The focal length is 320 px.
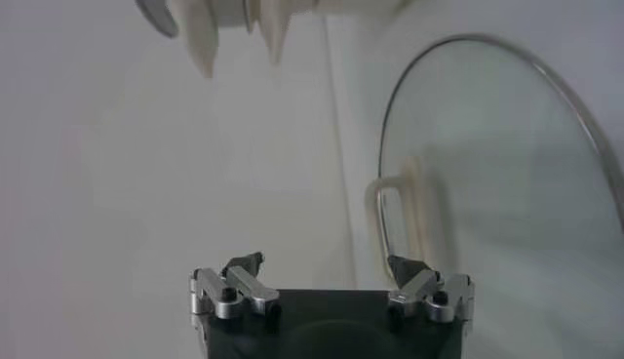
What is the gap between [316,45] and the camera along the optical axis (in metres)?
0.579

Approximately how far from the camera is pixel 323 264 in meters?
0.596

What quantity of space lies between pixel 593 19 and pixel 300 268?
52.8cm

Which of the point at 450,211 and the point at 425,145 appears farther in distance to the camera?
the point at 425,145

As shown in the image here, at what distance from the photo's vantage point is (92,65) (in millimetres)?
535

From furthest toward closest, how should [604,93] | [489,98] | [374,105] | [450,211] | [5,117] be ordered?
1. [5,117]
2. [374,105]
3. [450,211]
4. [489,98]
5. [604,93]

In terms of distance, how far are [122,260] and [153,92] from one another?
0.976 feet

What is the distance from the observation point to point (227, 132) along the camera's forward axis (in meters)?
0.569

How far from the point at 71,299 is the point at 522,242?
2.197 feet

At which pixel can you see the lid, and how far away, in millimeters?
(507, 166), 199 millimeters

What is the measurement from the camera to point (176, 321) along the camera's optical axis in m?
0.569

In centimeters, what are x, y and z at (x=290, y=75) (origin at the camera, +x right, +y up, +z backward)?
(-4.2, 19.0, -57.9)

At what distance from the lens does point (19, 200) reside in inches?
20.92

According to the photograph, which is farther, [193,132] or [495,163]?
[193,132]

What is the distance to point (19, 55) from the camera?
1.697 ft

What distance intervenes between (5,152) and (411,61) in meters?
0.646

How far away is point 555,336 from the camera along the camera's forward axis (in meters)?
0.185

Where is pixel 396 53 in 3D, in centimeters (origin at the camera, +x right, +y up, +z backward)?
(8.3, 12.8, -32.0)
